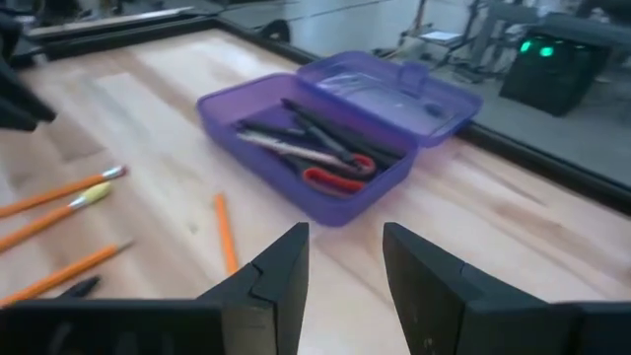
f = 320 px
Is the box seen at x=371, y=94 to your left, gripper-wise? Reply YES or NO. NO
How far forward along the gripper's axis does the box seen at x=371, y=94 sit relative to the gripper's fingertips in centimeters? about 37.4 centimetres
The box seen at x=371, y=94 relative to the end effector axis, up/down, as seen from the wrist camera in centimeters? 1.0 centimetres up
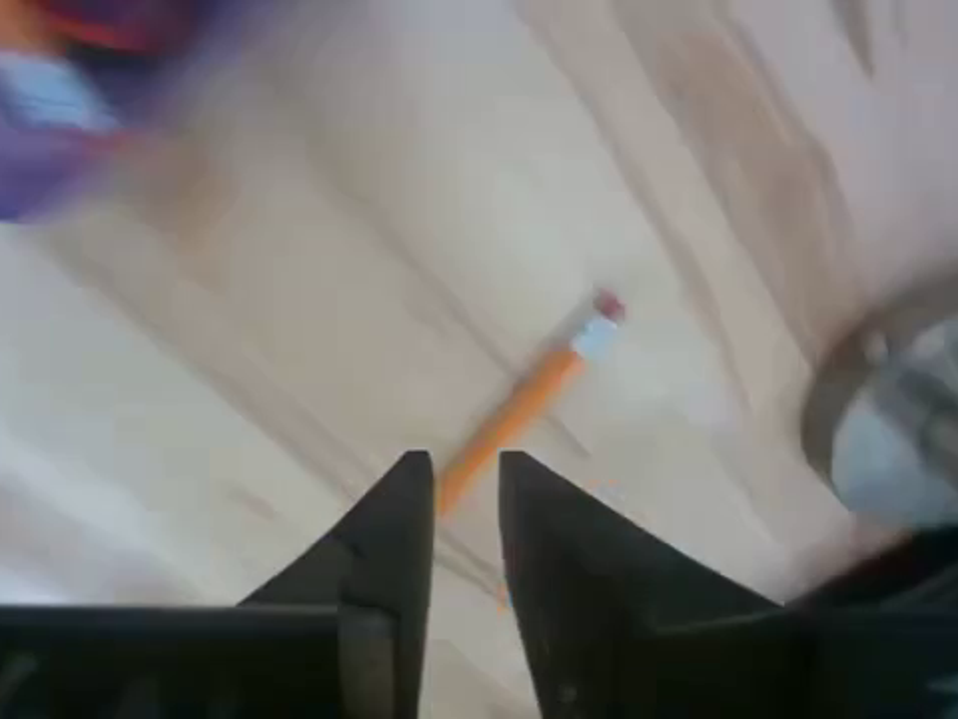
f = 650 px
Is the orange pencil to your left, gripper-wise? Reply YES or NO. NO
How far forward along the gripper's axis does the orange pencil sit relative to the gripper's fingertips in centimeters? about 9.9 centimetres
